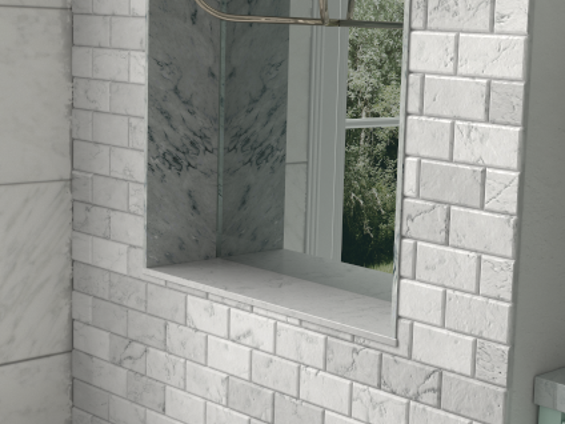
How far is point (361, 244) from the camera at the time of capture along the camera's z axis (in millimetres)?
2246

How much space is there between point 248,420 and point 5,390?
63 cm

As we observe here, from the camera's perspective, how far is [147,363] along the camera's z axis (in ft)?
8.16

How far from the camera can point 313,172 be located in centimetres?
233

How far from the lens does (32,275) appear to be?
103 inches

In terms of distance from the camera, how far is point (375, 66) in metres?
2.18

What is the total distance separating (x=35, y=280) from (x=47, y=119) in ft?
1.14

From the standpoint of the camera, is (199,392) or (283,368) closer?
(283,368)

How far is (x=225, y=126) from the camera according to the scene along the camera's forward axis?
8.27ft

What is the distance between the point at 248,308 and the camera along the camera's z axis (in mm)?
2226

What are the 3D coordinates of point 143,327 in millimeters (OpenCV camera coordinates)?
(-285, 238, 2488)

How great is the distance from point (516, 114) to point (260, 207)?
844 millimetres

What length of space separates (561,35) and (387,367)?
0.62 m

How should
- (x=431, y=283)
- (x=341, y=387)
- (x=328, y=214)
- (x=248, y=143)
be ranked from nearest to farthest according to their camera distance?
(x=431, y=283) → (x=341, y=387) → (x=328, y=214) → (x=248, y=143)

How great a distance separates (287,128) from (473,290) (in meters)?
0.70

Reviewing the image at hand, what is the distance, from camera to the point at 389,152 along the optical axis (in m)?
2.17

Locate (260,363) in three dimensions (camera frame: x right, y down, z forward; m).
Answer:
(-0.04, 0.28, 2.21)

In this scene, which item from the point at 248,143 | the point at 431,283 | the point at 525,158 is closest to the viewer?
the point at 525,158

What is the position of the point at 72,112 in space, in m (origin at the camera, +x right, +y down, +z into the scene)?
(-0.45, -0.21, 2.62)

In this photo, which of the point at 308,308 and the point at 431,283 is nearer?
the point at 431,283

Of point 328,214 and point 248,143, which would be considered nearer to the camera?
point 328,214

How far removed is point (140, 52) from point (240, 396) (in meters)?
0.71

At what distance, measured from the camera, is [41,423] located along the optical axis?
8.78 feet
